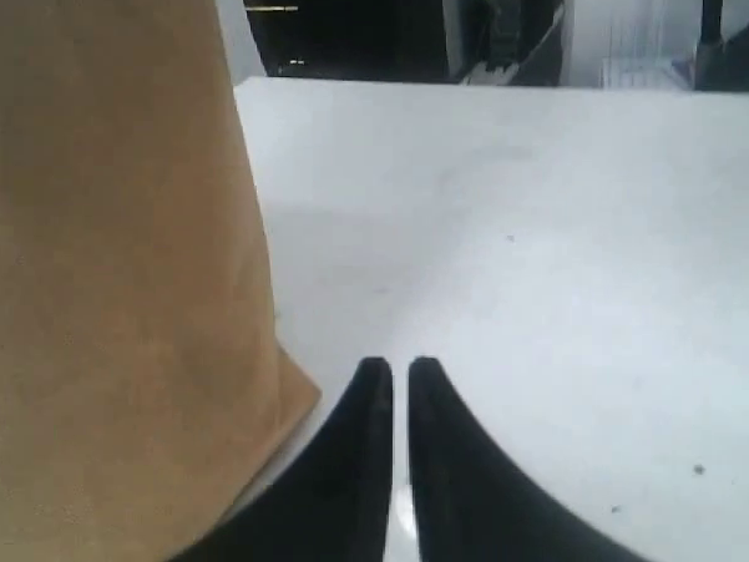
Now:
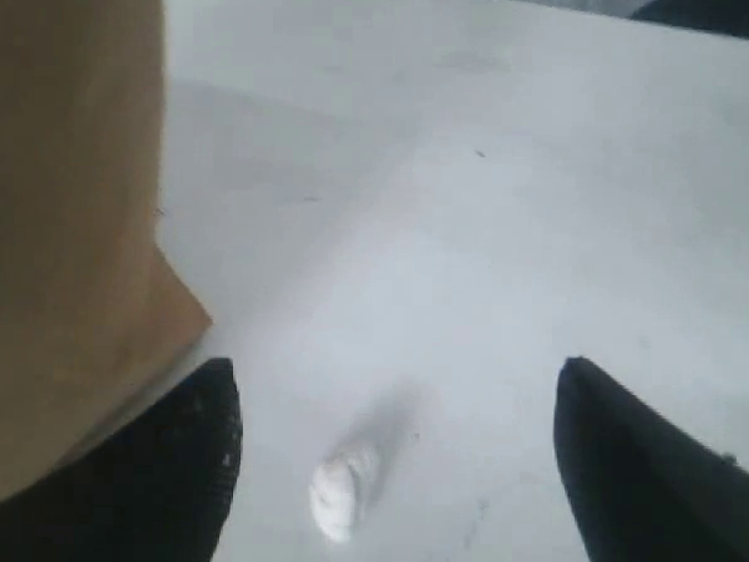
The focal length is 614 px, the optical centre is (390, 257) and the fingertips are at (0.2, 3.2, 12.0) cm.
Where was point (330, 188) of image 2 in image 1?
[396, 281]
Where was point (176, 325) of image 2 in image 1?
[299, 399]
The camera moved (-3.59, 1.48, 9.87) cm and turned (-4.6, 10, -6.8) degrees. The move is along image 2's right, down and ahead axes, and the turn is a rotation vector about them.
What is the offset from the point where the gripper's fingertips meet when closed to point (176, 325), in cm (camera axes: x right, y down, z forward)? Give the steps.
In image 1: (299, 399)
Lens distortion: small
Without the rotation = (299, 399) rotated by (4.6, -10, 6.8) degrees = (174, 334)
Shift in y = 334 − 325 = 9 px, too small to triangulate
Depth by eye ≈ 22.4 cm
Right of the camera = (x − centre x) × depth / focal length = (176 − 390) × 22.4 / 614 = -7.8 cm
Down from the camera = (y − centre y) × depth / focal length = (325 − 257) × 22.4 / 614 = 2.5 cm
From the fingertips = (right, down, depth) − fingertips = (-7.8, 2.5, 22.4) − (0.2, 3.2, 12.0) = (-8.0, -0.7, 10.4) cm
Between the fingers? no
